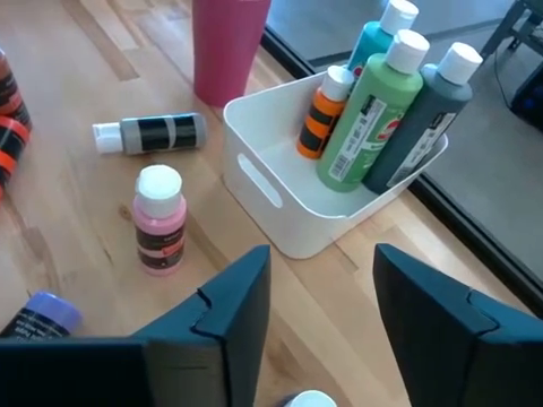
When the point at (505, 105) and the point at (358, 363) are compared by camera distance, the farther is the point at (505, 105).
The vector from the point at (518, 187) to the point at (505, 105) has a length of 0.75 metres.
The estimated distance from the point at (222, 239) to the point at (353, 205) is 0.14 metres.
The point at (100, 270) lies at roughly 0.29 metres from the camera.
The z-distance from the camera to the point at (353, 205) is 0.38 metres.
The distance between the camera and the point at (389, 119) comes out to 0.31 metres.
The point at (518, 187) has a depth from the camera of 1.83 metres.
